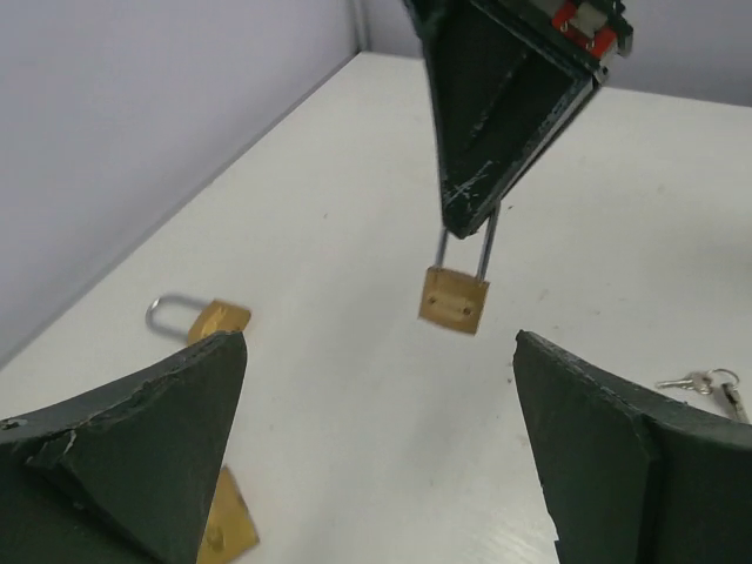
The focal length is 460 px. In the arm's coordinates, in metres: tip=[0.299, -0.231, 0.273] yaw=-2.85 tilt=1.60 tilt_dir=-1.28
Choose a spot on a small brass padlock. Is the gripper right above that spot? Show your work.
Small brass padlock: pixel (230, 535)
Spot straight below the gripper: (429, 535)
Gap right in the image ≈ -0.145 m
Gap up in the image ≈ -0.001 m
Image right, in the arm's axes = (cos(yaw), sin(yaw)) = (cos(-2.85), sin(-2.85)) = (-0.958, -0.287)
Image up, in the arm's axes = (-sin(yaw), cos(yaw)) = (0.287, -0.958)
Move = gap right × image right + gap up × image up = -0.145 × (-0.958, -0.287) + (-0.001) × (0.287, -0.958) = (0.139, 0.043) m
Target = tip + move = (0.299, -0.231) + (0.139, 0.043) = (0.438, -0.188) m
Distance to move = √(0.139² + 0.043²) = 0.145 m
Lined up (within 0.02 m)? 0.145 ≥ 0.02, so no
